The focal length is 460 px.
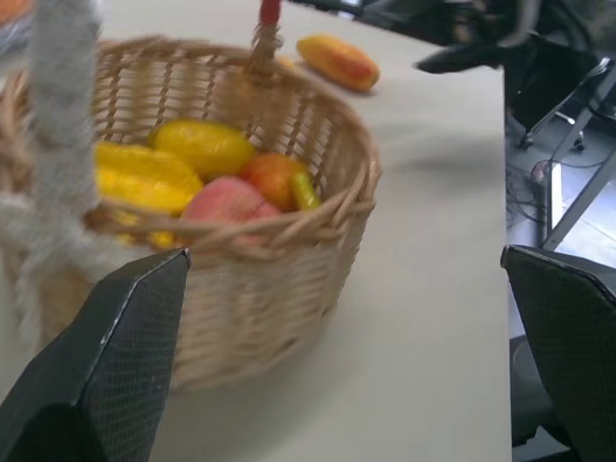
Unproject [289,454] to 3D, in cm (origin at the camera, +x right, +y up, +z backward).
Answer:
(-0.9, -10.4, -21.4)

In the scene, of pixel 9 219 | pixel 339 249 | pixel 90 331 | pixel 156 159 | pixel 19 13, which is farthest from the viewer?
pixel 19 13

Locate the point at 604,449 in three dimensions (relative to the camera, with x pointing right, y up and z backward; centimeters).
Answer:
(4.4, -3.3, -7.0)

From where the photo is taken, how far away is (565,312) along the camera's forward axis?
0.08 meters

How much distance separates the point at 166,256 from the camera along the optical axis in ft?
0.30

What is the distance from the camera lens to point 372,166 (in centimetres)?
24.3

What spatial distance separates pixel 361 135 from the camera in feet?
0.89

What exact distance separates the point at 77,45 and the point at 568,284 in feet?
0.41

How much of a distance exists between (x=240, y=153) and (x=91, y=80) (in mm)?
202

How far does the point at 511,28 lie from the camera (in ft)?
1.24

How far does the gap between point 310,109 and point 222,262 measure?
17.4 cm

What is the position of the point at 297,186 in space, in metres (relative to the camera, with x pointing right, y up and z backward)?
(-0.007, 0.029, -0.301)

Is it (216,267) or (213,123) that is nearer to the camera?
(216,267)

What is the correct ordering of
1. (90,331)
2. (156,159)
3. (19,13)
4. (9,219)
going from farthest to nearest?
(19,13)
(156,159)
(9,219)
(90,331)

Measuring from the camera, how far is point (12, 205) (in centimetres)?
14.9

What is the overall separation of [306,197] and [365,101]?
27.6 cm

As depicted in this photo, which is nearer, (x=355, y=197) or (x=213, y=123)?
(x=355, y=197)

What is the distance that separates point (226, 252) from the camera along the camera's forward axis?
169 millimetres

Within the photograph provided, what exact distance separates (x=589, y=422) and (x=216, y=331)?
15.0cm

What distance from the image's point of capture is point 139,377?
70 millimetres

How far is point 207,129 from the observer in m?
0.33

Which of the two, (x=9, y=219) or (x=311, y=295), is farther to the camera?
(x=311, y=295)

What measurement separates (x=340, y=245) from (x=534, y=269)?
4.84 inches
